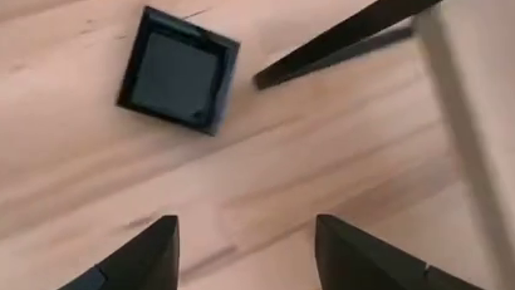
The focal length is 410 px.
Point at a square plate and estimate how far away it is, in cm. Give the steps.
Pixel: (175, 88)
Endpoints: (131, 55), (229, 86)
Span in pixels = sqrt((229 - 131)^2 + (86 - 55)^2) = 103 px
True span: about 6.2 cm
Depth = focal length * true span / span in pixels = 410 * 6.2 / 103 = 24.7 cm
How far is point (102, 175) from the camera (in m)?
0.239
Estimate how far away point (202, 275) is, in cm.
25.5
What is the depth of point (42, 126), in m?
0.230
